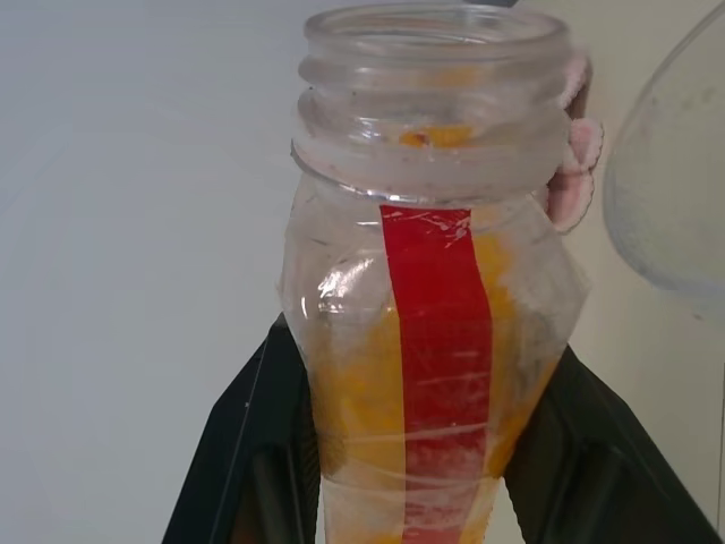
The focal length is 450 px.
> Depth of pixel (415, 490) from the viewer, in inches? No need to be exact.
Roughly 3 inches
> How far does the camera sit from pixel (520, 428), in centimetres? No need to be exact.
Roughly 7 centimetres
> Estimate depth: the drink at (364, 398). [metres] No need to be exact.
Roughly 0.06 metres
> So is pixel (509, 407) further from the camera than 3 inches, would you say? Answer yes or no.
No
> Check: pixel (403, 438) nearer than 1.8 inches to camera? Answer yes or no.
No
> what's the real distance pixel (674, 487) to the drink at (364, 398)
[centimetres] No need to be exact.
Roughly 4 centimetres
